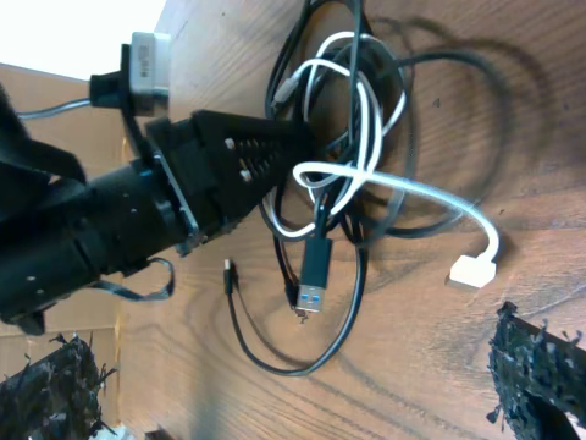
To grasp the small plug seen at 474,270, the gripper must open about 0.7 in.
